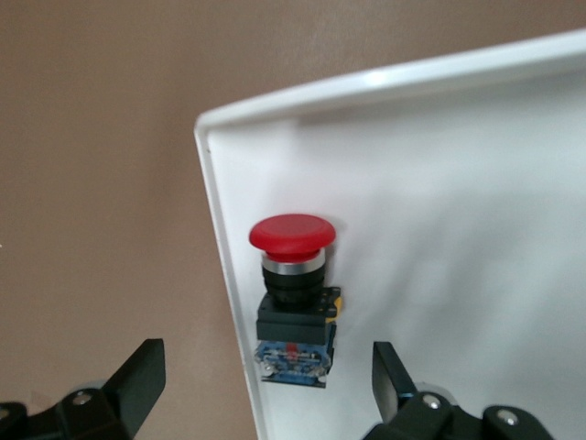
Question: How wide is the red button at x=289, y=237, for grasping purposes?
1: 0.004 metres 2: 0.042 metres 3: 0.009 metres 4: 0.020 metres
Answer: 2

